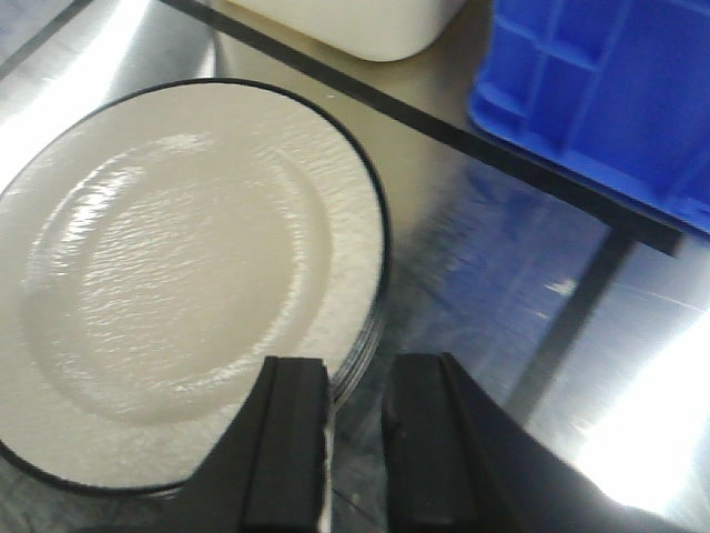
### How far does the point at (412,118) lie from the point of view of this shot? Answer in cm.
34.8cm

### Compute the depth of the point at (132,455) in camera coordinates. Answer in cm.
23.3cm

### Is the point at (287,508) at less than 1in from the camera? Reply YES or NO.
NO

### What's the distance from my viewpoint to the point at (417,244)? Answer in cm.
31.0cm

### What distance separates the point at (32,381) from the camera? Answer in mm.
257mm

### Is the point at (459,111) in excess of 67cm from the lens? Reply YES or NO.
NO

